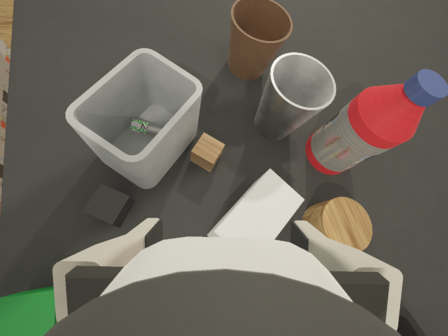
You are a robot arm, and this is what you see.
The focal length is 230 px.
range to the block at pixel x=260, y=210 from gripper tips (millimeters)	107
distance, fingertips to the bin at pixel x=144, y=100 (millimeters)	224
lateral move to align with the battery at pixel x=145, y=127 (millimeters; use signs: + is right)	-100
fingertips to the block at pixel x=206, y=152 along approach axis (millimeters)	148
